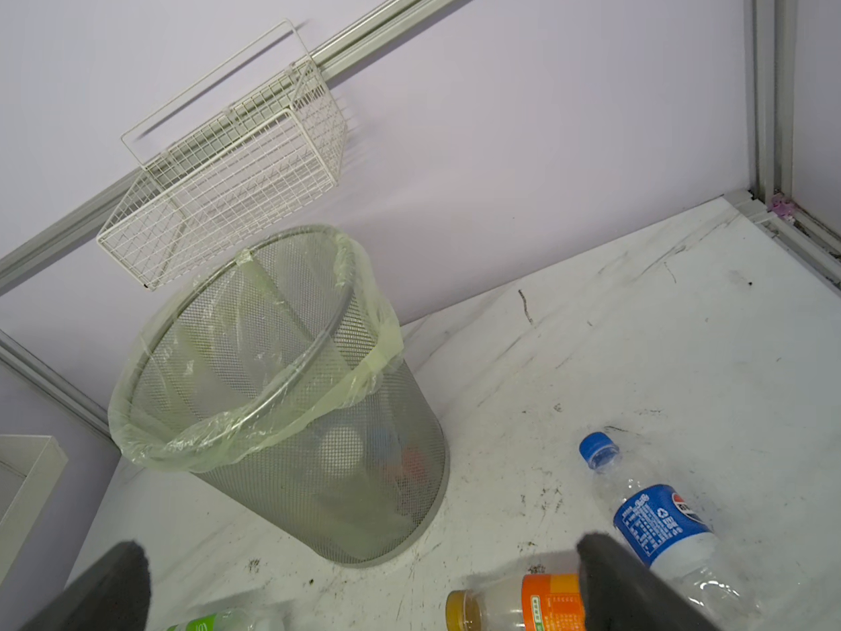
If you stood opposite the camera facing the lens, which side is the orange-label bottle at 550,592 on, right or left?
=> left
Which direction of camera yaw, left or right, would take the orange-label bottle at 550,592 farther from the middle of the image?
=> left
